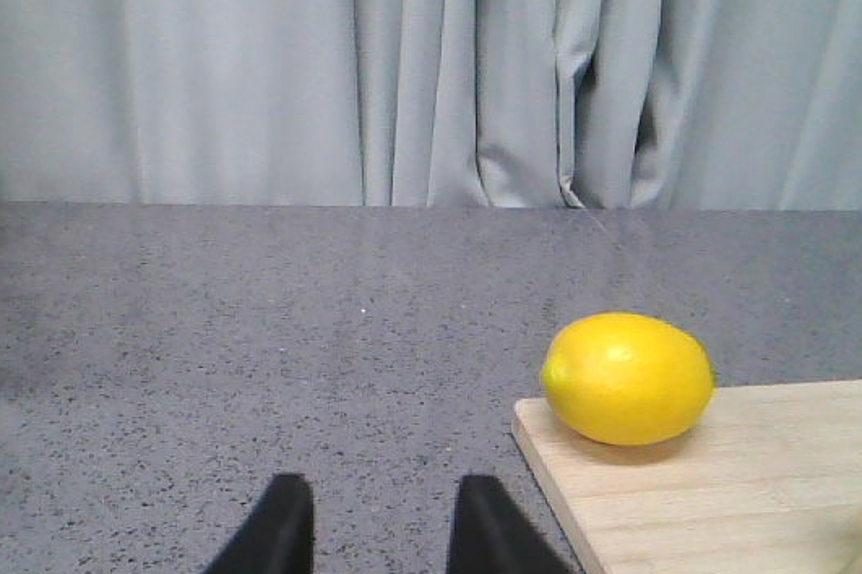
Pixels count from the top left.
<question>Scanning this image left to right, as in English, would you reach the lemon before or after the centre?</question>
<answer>after</answer>
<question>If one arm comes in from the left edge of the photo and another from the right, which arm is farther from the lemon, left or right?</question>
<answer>left</answer>
